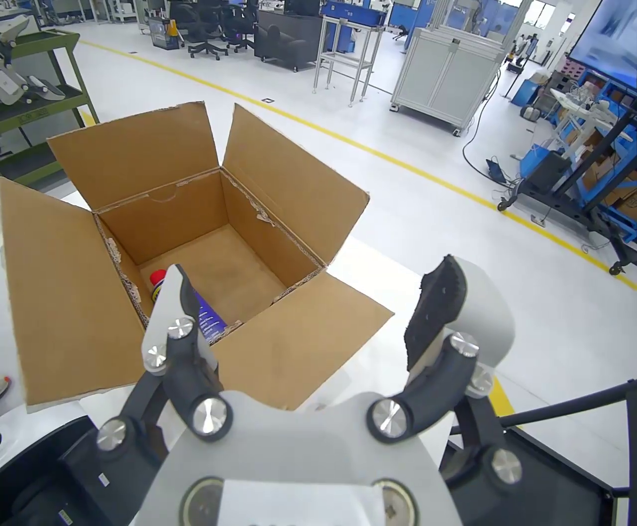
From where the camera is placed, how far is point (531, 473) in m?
0.497

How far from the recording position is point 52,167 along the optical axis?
1.319 meters

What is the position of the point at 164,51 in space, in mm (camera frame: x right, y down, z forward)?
(-2058, -3043, 3363)

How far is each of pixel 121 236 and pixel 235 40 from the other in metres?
4.731

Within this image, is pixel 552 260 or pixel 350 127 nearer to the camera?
pixel 552 260

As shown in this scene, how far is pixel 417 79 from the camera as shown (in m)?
2.638

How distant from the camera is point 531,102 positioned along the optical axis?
4153 millimetres

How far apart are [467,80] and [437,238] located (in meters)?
2.153

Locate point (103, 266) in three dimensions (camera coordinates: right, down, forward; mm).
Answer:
(-254, 15, 297)

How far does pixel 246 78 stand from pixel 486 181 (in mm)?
3094

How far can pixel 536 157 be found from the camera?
2.174 metres

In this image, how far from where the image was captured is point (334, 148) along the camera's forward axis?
2168mm

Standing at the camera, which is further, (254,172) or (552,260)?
(552,260)

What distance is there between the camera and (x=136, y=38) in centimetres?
372.7

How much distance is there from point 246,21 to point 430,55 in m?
2.867

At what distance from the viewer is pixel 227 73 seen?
303.0 centimetres

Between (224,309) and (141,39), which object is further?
(141,39)
